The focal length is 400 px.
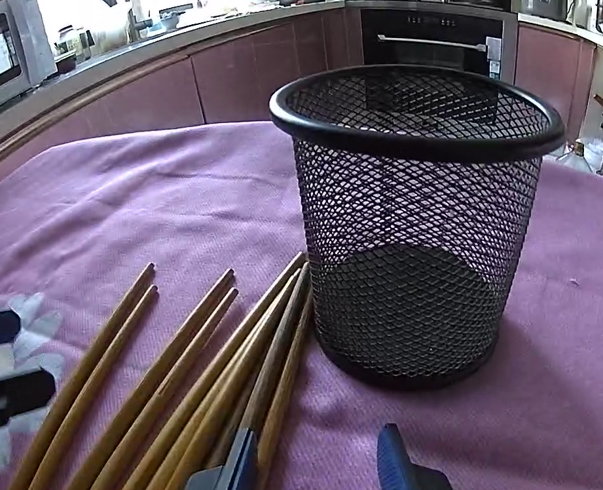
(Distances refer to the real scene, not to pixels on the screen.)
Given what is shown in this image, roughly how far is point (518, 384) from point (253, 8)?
68.80 inches

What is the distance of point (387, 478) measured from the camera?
9.4cm

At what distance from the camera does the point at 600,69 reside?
1.312 m

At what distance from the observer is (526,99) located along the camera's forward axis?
118 mm

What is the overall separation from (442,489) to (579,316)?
12.5 centimetres

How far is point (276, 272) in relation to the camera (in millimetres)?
199

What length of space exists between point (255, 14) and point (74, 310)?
130.3 centimetres

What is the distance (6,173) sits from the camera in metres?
0.547

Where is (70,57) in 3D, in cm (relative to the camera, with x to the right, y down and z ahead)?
(-61.7, -55.5, 88.9)

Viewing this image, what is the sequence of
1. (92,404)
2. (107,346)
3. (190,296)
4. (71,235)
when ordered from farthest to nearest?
1. (71,235)
2. (190,296)
3. (107,346)
4. (92,404)

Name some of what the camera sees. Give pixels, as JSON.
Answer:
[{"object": "empty mesh holder", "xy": [414, 228]}]

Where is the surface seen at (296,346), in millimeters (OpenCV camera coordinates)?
(-2, 40, 156)

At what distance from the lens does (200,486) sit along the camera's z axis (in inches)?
3.26

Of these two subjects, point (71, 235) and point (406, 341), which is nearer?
point (406, 341)

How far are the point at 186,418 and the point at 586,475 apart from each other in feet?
0.486

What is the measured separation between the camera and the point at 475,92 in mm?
135

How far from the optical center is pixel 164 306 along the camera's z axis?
0.624ft

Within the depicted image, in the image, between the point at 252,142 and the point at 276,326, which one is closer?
the point at 276,326
